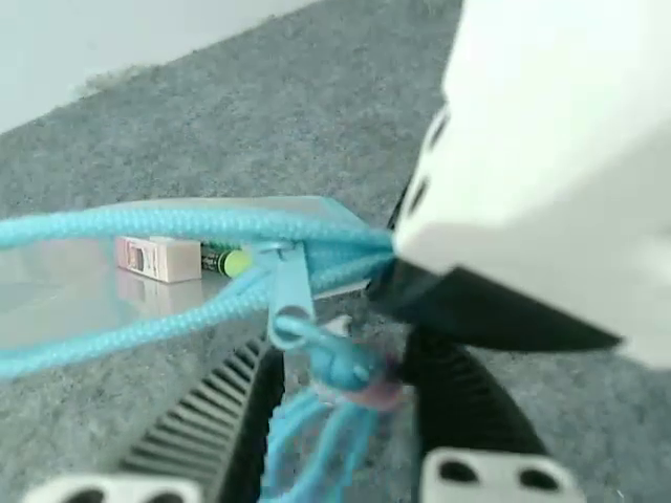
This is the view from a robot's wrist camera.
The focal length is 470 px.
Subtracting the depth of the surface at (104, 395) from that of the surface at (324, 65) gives 10.1 centimeters.
